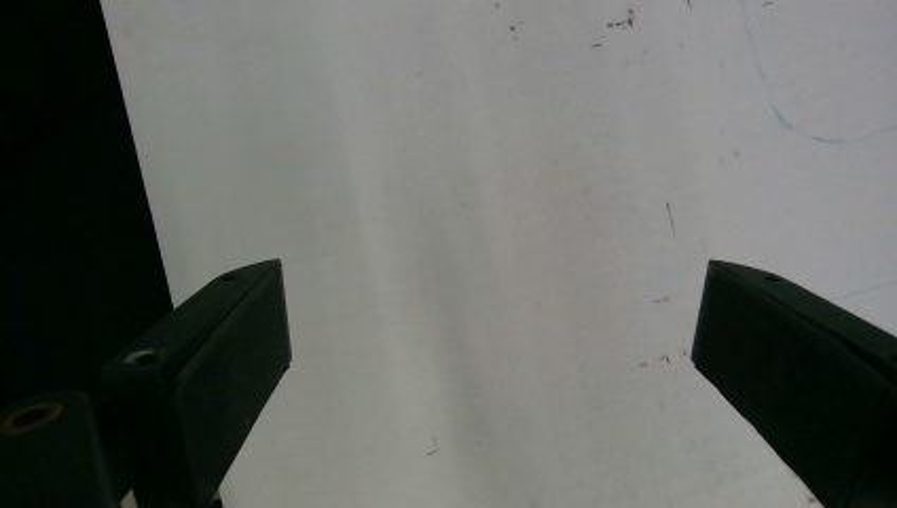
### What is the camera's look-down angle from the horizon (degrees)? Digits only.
87

